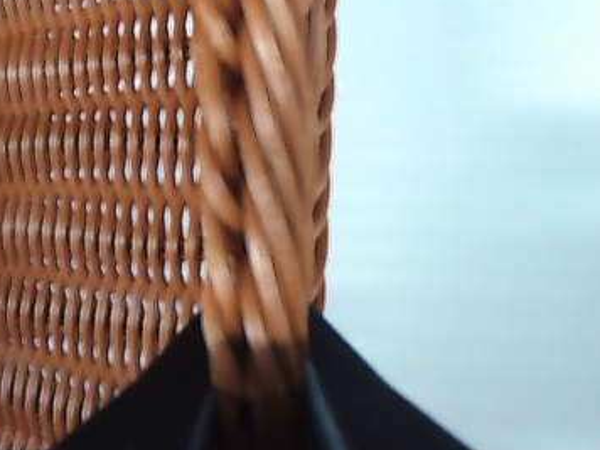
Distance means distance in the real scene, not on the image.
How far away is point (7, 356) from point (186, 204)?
0.265ft

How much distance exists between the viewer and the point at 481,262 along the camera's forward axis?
289 mm

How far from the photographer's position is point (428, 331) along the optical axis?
289 millimetres

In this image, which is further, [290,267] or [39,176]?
[39,176]

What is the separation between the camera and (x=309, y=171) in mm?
103

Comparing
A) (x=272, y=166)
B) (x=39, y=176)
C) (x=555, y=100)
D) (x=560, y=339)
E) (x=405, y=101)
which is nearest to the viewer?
(x=272, y=166)

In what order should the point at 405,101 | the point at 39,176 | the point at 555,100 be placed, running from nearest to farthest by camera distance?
the point at 39,176, the point at 555,100, the point at 405,101

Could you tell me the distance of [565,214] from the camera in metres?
0.283

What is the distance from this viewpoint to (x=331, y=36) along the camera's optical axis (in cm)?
12.3

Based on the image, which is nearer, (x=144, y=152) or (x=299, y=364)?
(x=299, y=364)

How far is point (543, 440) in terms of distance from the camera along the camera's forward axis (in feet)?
0.873

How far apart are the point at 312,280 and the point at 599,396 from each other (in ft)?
0.629

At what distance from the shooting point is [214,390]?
0.324ft

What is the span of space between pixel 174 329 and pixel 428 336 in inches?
5.00

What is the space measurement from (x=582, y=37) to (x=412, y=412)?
0.243 m

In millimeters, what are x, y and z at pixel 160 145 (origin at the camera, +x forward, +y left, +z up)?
(192, 36, 20)

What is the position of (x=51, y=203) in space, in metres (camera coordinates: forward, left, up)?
(0.213, 0.071, 0.006)

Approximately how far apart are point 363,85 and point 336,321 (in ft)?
0.333

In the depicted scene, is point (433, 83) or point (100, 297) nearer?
point (100, 297)

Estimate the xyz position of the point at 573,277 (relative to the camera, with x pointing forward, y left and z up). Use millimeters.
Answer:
(276, -96, -18)

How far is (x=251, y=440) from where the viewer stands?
0.335 feet

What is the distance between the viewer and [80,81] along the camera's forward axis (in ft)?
0.678

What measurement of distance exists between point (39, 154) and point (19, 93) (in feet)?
0.070
